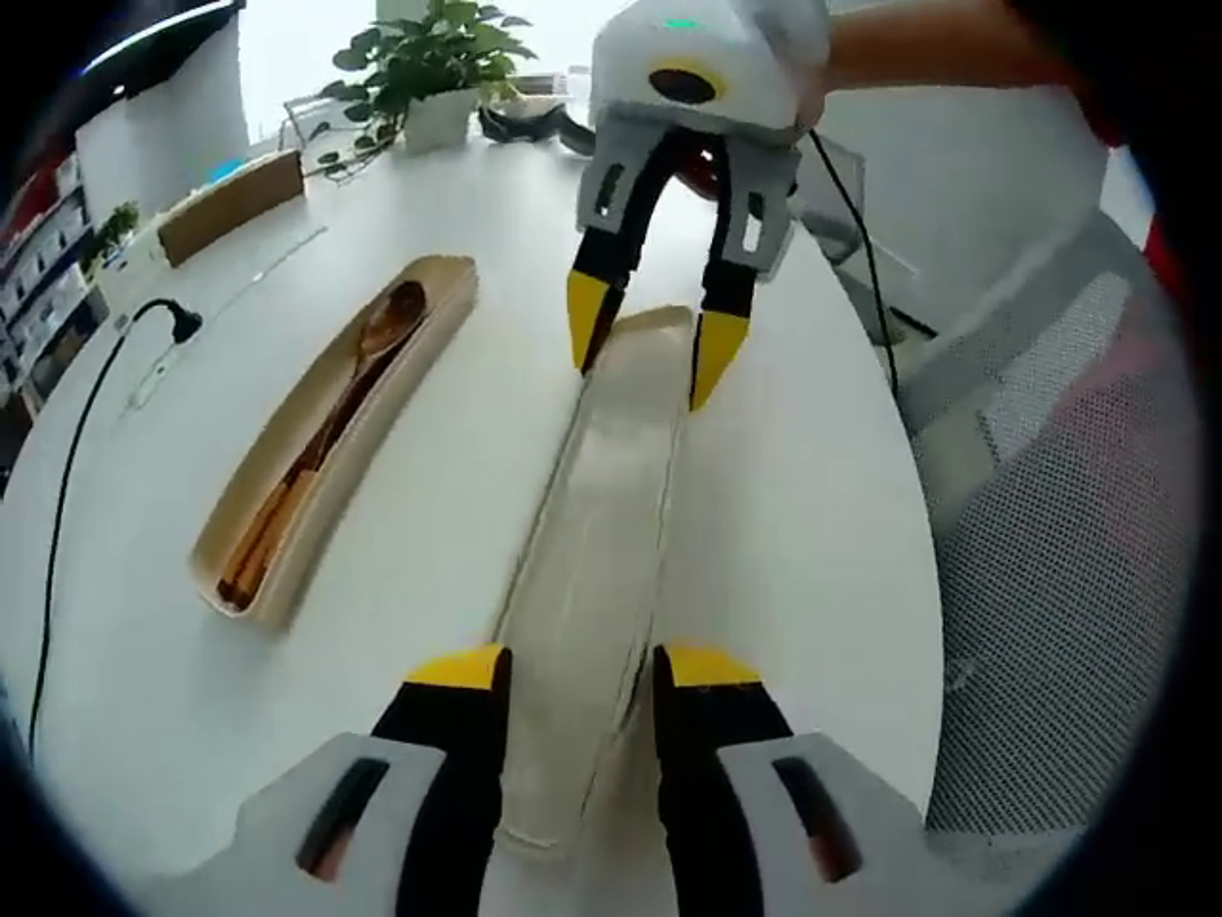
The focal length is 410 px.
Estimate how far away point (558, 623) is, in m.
0.125
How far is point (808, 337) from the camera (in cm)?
25.5
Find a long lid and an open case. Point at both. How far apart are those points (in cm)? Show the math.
Long lid: at (608, 516), depth ≈ 15.5 cm
Open case: at (335, 430), depth ≈ 15.8 cm
Gap across the image ≈ 13.0 cm
Depth gap = 15.8 − 15.5 = 0.3 cm
Total distance = √(gap across the image² + depth gap²) = √(13.0² + 0.3²) = 13.0 cm
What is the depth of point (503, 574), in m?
0.143
